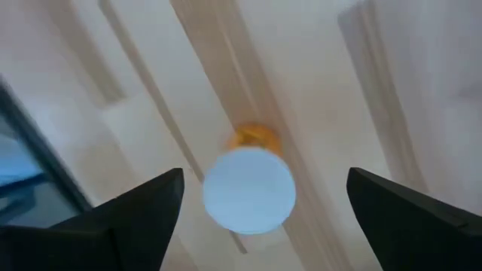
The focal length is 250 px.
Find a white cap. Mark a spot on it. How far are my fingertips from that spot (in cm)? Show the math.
Where the fingertips would meet: pixel (268, 178), depth ≈ 10.9 cm
White cap: pixel (250, 190), depth ≈ 12.1 cm
Forward = object depth − fingertip depth = 12.1 − 10.9 = 1.2 cm
Right of the fingertips ≈ -0.8 cm
Down from the fingertips ≈ 0.8 cm
Straight-line distance = √(forward² + right² + down²) = √(1.2² + (-0.8)² + 0.8²) = 1.6 cm
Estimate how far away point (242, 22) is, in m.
0.156
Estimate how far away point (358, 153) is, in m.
0.175
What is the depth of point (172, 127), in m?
0.183
